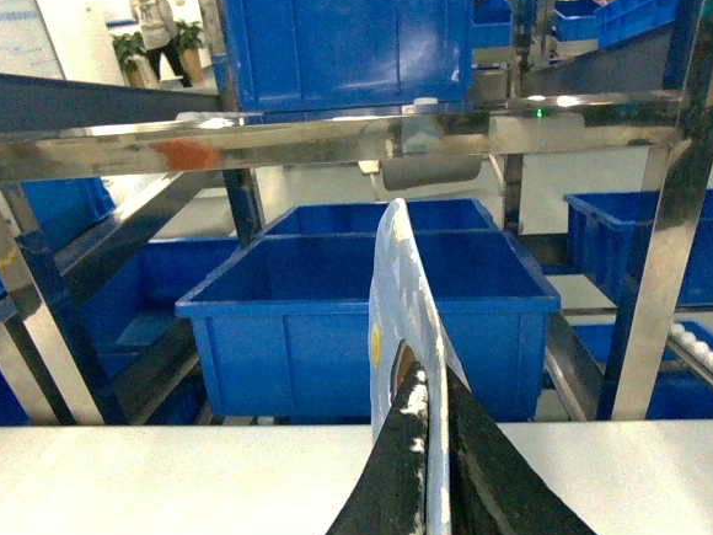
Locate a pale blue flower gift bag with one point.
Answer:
[395, 276]

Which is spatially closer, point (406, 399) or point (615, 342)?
point (406, 399)

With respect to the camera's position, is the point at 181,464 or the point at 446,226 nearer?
the point at 181,464

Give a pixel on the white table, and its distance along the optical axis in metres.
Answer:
[162,480], 0.540 metres

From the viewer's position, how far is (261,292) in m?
0.898

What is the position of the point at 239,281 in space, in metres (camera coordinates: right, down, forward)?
(-0.185, 0.021, 0.797)

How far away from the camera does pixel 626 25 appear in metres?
0.776

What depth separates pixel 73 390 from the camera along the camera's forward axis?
605mm

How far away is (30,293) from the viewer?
0.533 meters

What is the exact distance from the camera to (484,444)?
0.073 meters

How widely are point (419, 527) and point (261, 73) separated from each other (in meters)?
0.707

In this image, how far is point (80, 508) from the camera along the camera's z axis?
520 mm

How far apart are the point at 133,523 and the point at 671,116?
610 millimetres

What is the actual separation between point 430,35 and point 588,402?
0.536 metres

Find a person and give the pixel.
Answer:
[155, 17]

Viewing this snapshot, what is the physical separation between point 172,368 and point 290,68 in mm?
521

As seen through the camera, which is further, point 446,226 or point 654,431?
point 446,226

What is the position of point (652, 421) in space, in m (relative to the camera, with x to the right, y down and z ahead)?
(0.321, 0.167, 0.519)

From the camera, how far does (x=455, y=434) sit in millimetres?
77

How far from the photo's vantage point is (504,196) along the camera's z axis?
109.0cm
